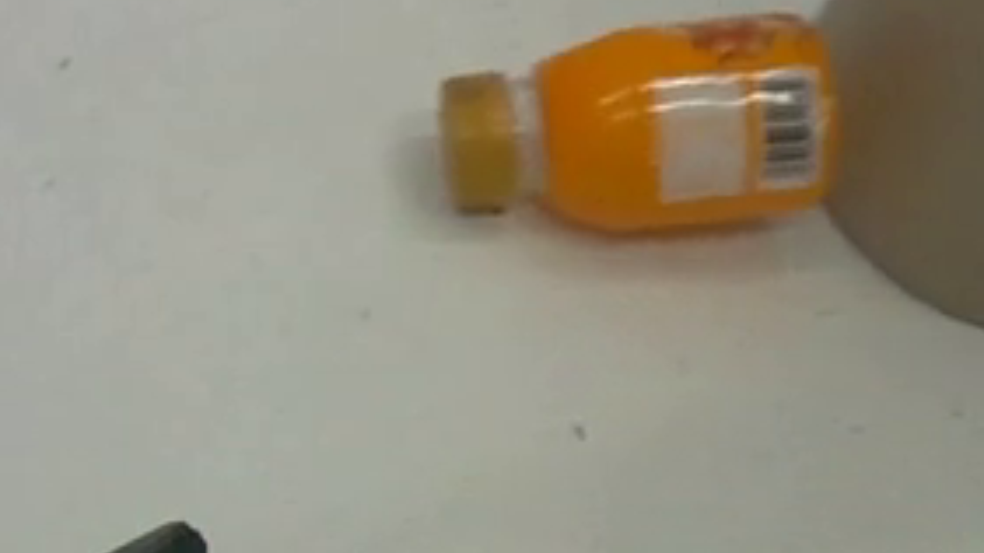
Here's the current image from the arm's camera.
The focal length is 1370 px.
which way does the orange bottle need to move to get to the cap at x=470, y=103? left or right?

Left

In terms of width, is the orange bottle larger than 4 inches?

No

